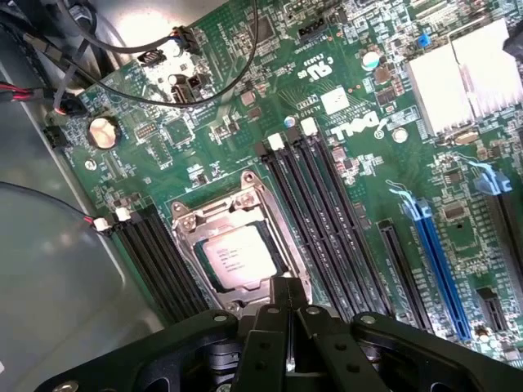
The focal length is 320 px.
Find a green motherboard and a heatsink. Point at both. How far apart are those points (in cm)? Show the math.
Green motherboard: at (188, 157), depth ~ 21.4 cm
Heatsink: at (466, 81), depth ~ 16.3 cm
Gap across the image ~ 15.7 cm
Depth gap = 21.4 - 16.3 = 5.1 cm
Distance = sqrt(gap across the image**2 + depth gap**2) = sqrt(15.7**2 + 5.1**2) = 16.5 cm
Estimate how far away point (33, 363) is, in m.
0.169
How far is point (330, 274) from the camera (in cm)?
21.7
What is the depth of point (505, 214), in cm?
17.8
